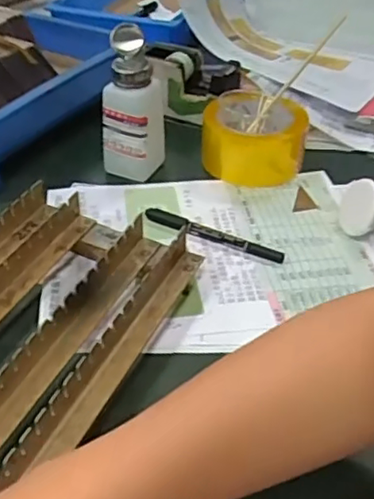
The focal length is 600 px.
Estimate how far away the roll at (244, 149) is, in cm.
64.6
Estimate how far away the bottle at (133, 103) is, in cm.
62.0
